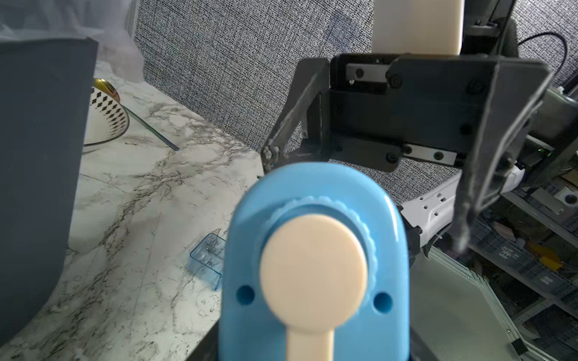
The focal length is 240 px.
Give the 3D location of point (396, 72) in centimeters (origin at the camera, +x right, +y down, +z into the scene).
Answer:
(5.9, -5.5, 12.8)

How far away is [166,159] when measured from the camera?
44.7cm

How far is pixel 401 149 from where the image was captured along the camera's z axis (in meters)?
0.144

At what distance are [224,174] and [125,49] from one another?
1.145ft

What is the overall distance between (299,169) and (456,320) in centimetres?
65.0

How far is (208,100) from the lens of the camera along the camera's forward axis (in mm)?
686

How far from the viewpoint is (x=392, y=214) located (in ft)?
0.202

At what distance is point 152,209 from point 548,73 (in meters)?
0.404

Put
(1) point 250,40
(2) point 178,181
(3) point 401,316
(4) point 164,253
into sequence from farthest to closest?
1. (1) point 250,40
2. (2) point 178,181
3. (4) point 164,253
4. (3) point 401,316

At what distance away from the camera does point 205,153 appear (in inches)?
20.42

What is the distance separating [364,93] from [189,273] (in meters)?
0.285

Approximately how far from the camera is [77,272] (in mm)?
256

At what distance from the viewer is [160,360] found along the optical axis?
9.11 inches

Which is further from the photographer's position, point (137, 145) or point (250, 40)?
point (250, 40)

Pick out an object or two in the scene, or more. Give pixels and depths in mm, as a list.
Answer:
- beige crank (312, 264): 54 mm

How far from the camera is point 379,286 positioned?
60 millimetres

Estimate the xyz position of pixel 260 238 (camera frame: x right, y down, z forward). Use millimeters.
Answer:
(-7, 14, 63)
